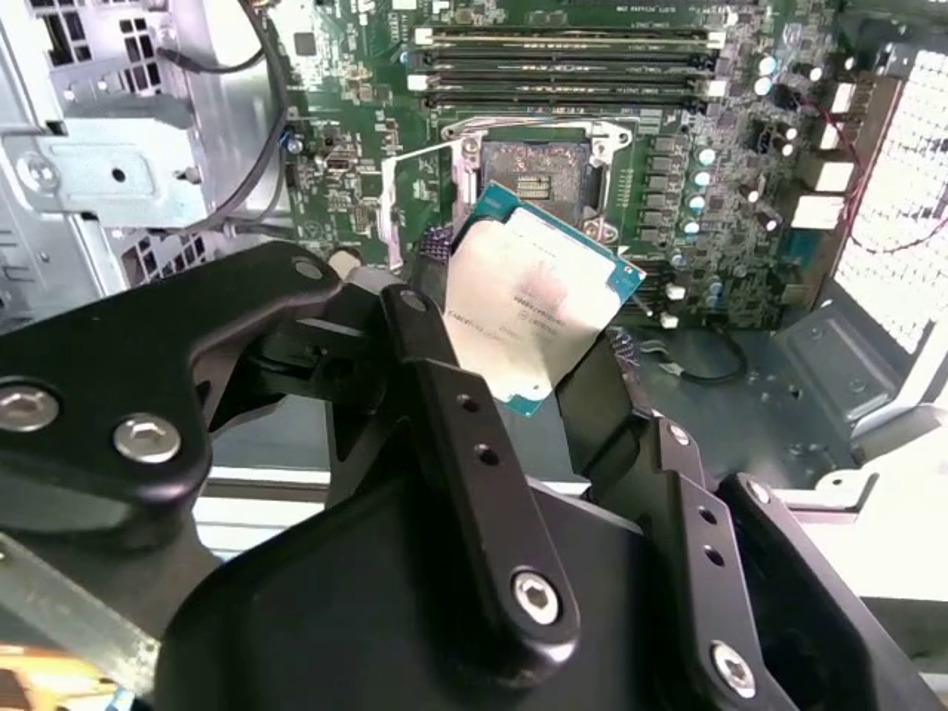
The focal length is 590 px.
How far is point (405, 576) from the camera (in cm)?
6.6
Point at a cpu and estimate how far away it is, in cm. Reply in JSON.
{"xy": [536, 305], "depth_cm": 14.4}
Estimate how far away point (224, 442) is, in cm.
27.9
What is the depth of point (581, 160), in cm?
32.2
